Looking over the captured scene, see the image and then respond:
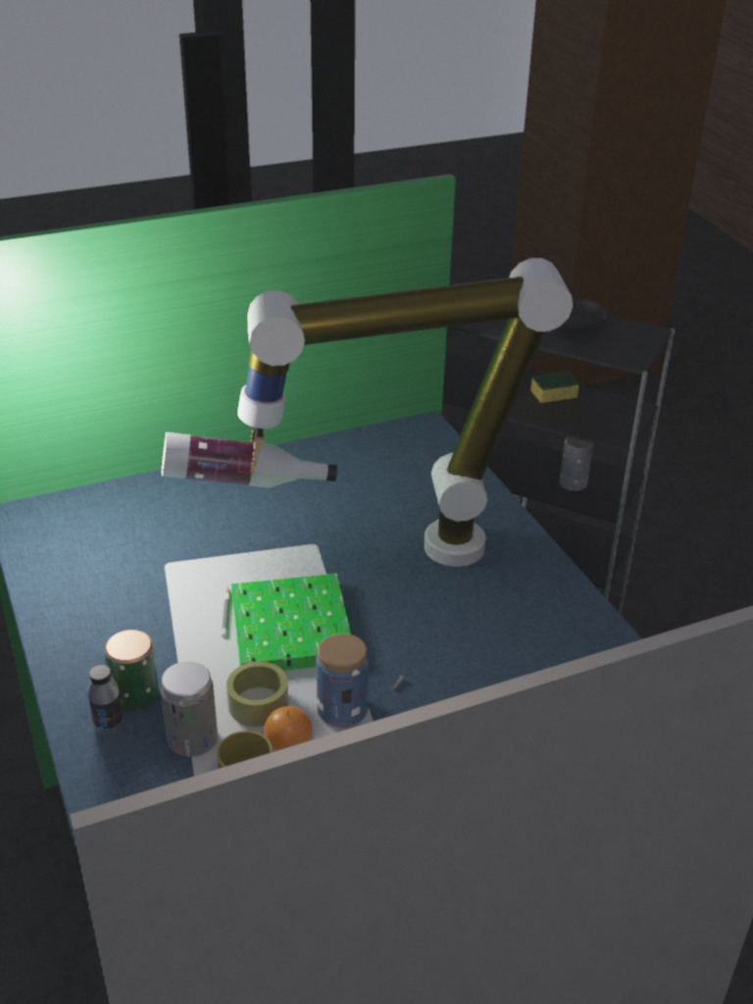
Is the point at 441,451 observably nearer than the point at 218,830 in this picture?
No

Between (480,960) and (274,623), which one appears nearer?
(480,960)

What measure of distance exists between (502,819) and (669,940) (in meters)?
0.564

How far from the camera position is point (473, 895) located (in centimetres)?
149.8

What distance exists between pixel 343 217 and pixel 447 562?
27.38 inches

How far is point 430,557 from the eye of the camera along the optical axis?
84.48 inches

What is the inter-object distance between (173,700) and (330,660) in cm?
24.0

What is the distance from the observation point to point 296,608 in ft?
6.529

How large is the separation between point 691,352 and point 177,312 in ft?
9.455

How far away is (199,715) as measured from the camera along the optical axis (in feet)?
5.578

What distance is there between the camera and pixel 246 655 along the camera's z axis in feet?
6.212

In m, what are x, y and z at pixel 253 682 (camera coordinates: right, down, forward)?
(-0.199, 0.292, 1.864)

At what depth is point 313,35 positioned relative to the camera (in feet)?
13.669

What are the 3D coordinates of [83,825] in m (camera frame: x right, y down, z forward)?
(-0.289, 0.319, 1.138)

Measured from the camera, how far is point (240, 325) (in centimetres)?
226.6

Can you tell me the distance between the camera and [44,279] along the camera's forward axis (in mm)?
2057

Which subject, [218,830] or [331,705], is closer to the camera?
[218,830]

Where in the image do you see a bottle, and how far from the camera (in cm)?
[236,462], 197.3 cm
